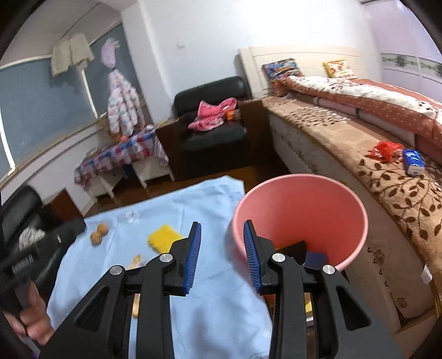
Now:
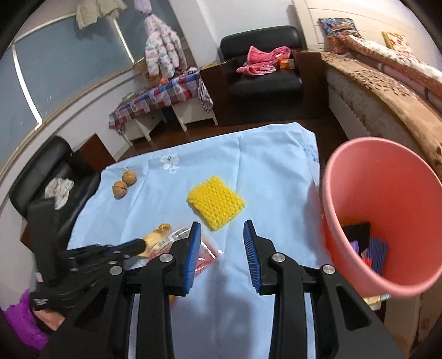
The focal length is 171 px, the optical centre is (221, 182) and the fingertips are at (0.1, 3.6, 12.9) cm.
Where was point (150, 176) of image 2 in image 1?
[118, 227]
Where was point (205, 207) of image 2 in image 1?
[161, 246]
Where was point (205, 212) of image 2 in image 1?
[161, 249]
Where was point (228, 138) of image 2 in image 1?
[175, 195]
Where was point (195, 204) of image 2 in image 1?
[154, 244]
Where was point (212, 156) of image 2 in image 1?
[164, 210]
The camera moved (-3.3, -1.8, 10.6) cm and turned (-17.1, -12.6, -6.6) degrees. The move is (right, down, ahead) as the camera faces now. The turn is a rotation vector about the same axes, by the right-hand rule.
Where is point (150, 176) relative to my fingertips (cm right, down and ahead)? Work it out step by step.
Match in image 1: (118, 227)
Lens distortion: too large to triangulate
Estimated depth: about 33.7 cm
Right of the camera: about -15.1 cm
Down from the camera: about -1.3 cm
Offset = (right, down, depth) - fingertips = (-15.1, -1.3, 33.7) - (0.1, 3.6, 12.9) = (-15.2, -4.9, 20.8) cm
Would the fingertips close on that exact spot? no
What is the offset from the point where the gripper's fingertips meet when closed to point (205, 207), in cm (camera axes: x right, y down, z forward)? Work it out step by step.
Match in image 1: (161, 246)
Lens distortion: too large to triangulate
Estimated depth: about 22.5 cm
Right of the camera = (x - centre x) * depth / focal length = (205 - 221) * 22.5 / 171 = -2.1 cm
Down from the camera = (y - centre y) * depth / focal length = (207 - 182) * 22.5 / 171 = 3.3 cm
Offset = (right, down, depth) - fingertips = (-2.1, 3.3, 22.5) - (0.1, 3.6, 12.9) = (-2.2, -0.3, 9.6) cm
Would the fingertips close on that exact spot? no
